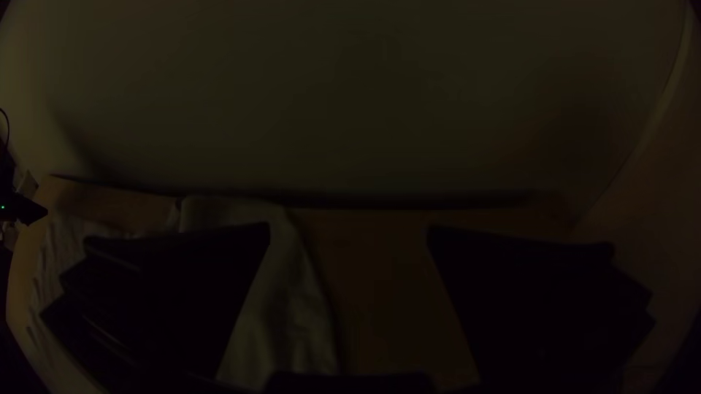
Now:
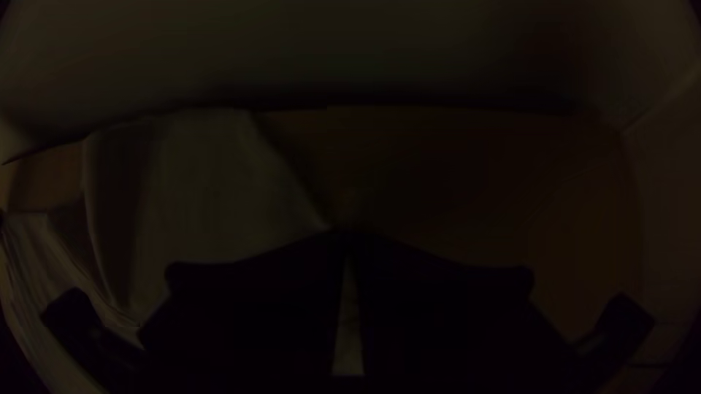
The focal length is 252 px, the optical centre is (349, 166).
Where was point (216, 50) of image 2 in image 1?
[268, 172]
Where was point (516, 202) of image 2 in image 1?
[425, 262]
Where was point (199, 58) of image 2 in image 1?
[258, 174]
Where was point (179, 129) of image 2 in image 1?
[244, 209]
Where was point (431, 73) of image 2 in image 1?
[384, 191]
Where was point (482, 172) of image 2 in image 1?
[402, 245]
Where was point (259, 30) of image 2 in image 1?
[291, 166]
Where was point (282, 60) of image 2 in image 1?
[302, 182]
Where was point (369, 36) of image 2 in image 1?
[345, 173]
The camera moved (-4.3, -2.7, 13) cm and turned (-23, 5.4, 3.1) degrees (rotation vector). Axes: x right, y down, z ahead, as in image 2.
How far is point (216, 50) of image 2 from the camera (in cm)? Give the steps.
Same point in image 1: (268, 172)
Lens distortion: too large to triangulate
Depth by eye ~ 12.1 cm
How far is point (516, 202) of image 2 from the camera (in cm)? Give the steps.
Same point in image 1: (425, 262)
Lens distortion: too large to triangulate
Depth by eye ~ 12.1 cm
